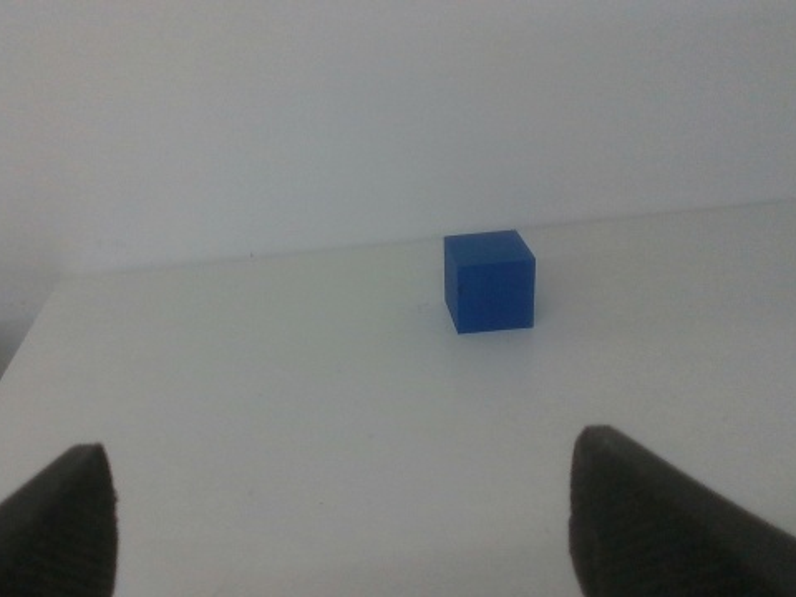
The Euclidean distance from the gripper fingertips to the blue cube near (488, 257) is 380 millimeters.
